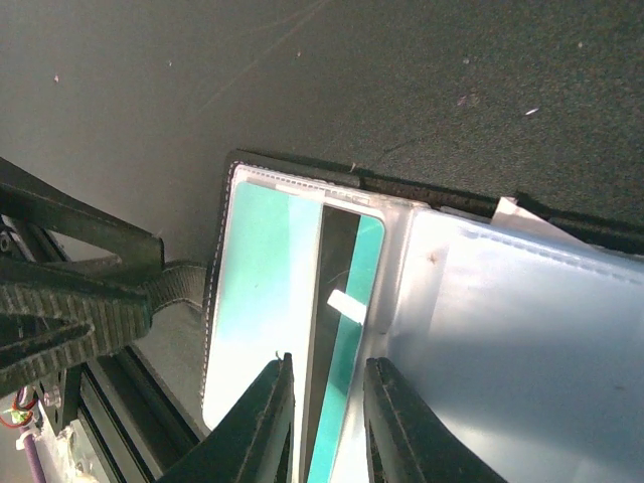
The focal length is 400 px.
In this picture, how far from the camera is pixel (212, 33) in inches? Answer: 6 inches
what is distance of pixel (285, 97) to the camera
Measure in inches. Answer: 5 inches
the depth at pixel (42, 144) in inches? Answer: 12 inches
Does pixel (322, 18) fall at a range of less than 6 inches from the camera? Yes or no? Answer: yes
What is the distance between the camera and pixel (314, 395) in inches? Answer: 4 inches
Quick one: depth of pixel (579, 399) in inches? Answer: 3 inches
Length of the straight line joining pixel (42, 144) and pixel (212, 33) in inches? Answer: 9 inches
